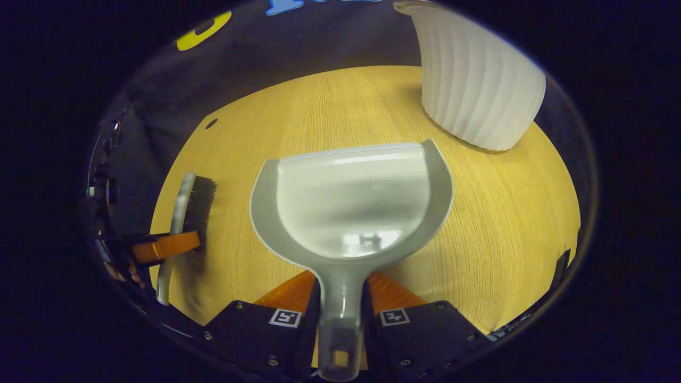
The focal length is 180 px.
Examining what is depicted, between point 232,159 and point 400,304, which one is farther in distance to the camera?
point 232,159

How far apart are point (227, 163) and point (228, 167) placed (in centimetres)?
1.7

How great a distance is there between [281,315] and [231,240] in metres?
0.18

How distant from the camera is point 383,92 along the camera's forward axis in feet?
0.94

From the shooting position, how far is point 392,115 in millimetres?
248

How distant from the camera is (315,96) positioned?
0.32 metres

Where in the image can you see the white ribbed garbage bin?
(479, 85)

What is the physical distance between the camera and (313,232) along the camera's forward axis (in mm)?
165

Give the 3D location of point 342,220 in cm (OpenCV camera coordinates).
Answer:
(0.1, 2.8, 16.7)

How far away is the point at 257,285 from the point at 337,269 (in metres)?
0.12

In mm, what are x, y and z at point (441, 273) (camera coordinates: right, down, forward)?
(103, 91, 135)

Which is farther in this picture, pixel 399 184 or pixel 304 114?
pixel 304 114

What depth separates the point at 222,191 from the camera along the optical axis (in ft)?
0.80

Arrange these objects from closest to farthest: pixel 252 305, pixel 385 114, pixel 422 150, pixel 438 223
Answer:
1. pixel 252 305
2. pixel 438 223
3. pixel 422 150
4. pixel 385 114

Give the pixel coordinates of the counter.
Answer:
[511,229]

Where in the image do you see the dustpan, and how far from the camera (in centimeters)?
[354,202], 17.2 centimeters

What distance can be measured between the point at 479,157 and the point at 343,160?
201 mm

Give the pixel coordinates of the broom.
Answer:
(189, 205)

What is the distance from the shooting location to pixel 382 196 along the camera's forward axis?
0.555 ft

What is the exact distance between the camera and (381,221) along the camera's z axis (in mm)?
161

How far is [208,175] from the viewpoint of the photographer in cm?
27.5
